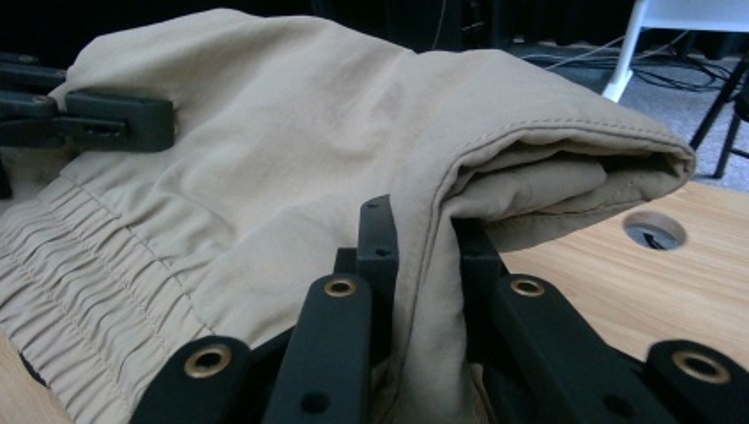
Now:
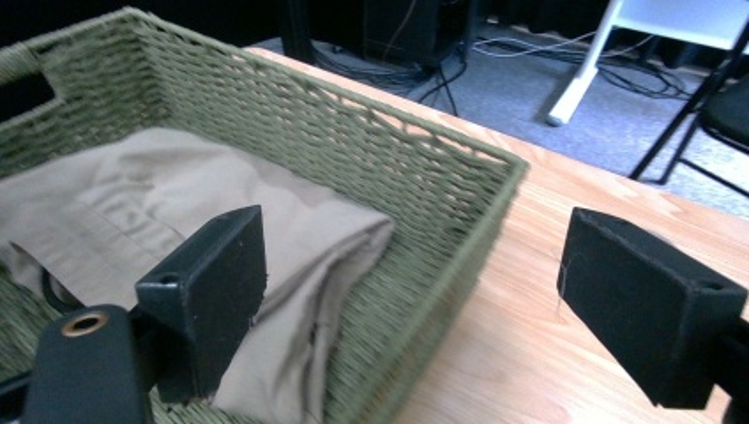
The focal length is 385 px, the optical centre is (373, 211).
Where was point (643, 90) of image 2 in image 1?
[686, 86]
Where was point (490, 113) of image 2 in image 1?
hidden
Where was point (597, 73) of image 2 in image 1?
[633, 75]
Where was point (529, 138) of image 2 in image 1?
hidden
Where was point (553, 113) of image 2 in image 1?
hidden
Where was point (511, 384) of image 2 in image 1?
hidden
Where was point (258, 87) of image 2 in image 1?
hidden
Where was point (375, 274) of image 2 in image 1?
hidden
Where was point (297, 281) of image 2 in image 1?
hidden
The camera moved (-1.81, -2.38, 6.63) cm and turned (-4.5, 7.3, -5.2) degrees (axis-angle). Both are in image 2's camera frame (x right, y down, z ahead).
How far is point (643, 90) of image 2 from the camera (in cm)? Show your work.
Same point in image 1: (686, 86)
Lens distortion: small
Without the rotation = (686, 86) rotated by (4.5, -7.3, 5.2) degrees = (628, 90)
Disparity in x = 628 - 643 = -15 px
Pixels from centre = 628 - 373 = 255 px
Depth = (focal length * move right - pixels from centre * move ahead) / disparity = (385 * (-1.81) - 255 * 6.63) / (-15) = (-696.85 - 1690.65) / (-15) = -2387.5 / (-15) = 159.2 cm
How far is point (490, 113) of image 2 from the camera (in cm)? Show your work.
Same point in image 1: hidden, so can't triangulate
Estimated depth ≈ 148.7 cm
